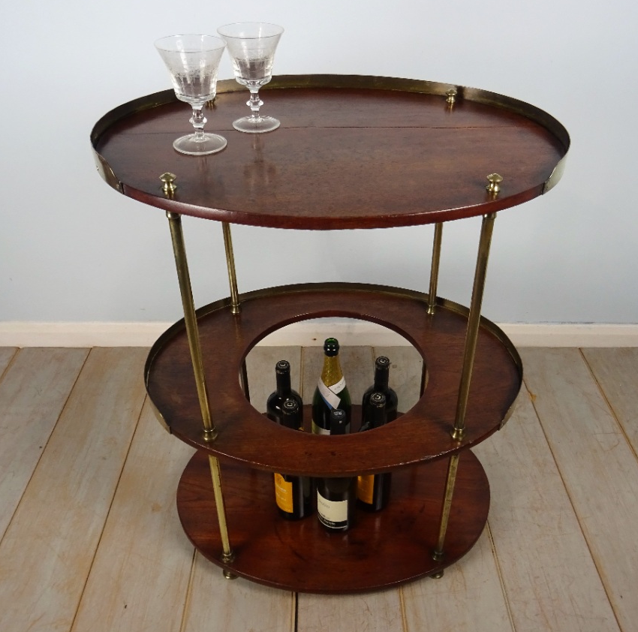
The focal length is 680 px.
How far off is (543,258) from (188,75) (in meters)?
1.26

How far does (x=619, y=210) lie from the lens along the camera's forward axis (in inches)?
74.1

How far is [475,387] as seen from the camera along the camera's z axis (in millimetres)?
1313

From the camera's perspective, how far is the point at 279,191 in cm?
96

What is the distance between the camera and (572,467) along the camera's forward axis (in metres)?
1.68

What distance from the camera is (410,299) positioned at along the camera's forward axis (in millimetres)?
1561

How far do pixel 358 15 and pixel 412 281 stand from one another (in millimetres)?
746

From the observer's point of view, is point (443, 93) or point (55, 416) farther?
point (55, 416)

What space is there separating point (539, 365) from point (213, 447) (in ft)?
3.91

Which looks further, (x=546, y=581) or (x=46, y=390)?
(x=46, y=390)

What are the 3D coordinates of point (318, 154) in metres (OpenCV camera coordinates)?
(0.00, -0.26, 1.09)

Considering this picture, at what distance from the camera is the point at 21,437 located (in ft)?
5.86

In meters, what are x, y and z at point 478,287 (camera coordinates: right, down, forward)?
(0.24, -0.04, 1.00)

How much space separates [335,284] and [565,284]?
826 millimetres

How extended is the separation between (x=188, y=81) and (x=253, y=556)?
0.94m

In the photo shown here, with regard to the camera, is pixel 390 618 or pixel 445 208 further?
pixel 390 618

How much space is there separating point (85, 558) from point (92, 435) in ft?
1.30

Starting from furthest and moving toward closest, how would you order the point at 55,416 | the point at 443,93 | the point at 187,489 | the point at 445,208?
the point at 55,416
the point at 187,489
the point at 443,93
the point at 445,208

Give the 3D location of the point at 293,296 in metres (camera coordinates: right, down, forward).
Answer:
(-0.06, -0.05, 1.57)

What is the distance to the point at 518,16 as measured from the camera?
1.62 m

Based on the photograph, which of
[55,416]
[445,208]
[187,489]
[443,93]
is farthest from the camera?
[55,416]

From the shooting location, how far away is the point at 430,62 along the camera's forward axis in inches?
66.1

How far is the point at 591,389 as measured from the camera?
1933mm
